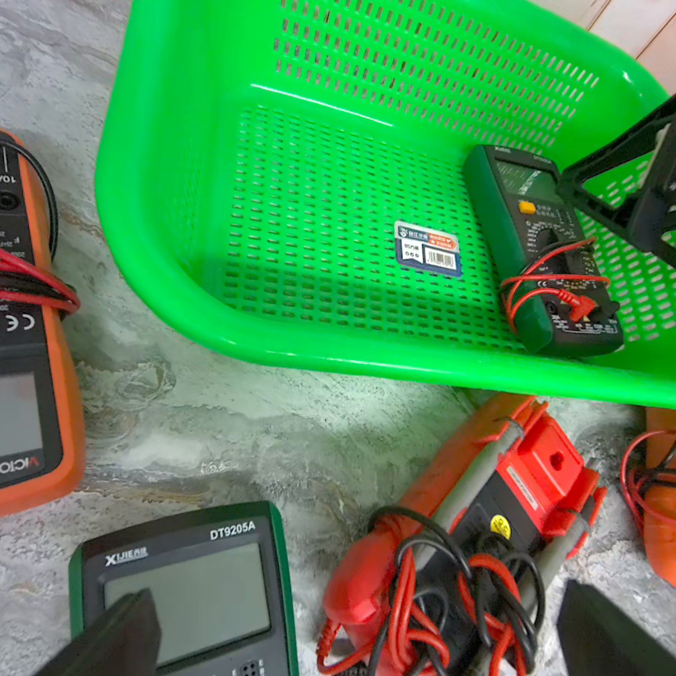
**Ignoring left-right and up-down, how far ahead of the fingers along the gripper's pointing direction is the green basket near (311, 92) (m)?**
0.303

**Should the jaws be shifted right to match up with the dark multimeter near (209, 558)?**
No.

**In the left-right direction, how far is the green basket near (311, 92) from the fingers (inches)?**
left by 1.3

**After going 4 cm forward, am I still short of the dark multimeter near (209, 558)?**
Yes.

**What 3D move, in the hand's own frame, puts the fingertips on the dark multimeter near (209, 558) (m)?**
left by 0.064, down by 0.067, forward by 0.068

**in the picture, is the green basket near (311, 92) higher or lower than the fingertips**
Higher.

